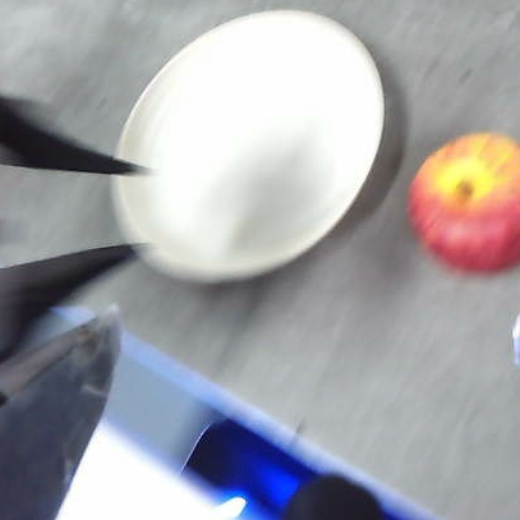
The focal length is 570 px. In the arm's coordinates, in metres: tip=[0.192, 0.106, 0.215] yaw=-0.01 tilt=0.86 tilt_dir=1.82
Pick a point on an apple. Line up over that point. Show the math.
Apple: pixel (475, 208)
Where the gripper would land: (428, 426)
Offset right in the image ≈ 0.039 m
Offset up in the image ≈ 0.094 m
Image right, in the arm's axes = (cos(yaw), sin(yaw)) = (cos(-0.01), sin(-0.01)) = (1.000, -0.010)
Image up, in the arm's axes = (-sin(yaw), cos(yaw)) = (0.010, 1.000)
Move = offset right × image right + offset up × image up = 0.039 × (1.000, -0.010) + 0.094 × (0.010, 1.000) = (0.040, 0.094) m
New position = tip + move = (0.192, 0.106) + (0.040, 0.094) = (0.232, 0.200) m
Length of the move = √(0.040² + 0.094²) = 0.102 m
Lined up to begin with (within 0.02 m)? 0.102 ≥ 0.02, so no
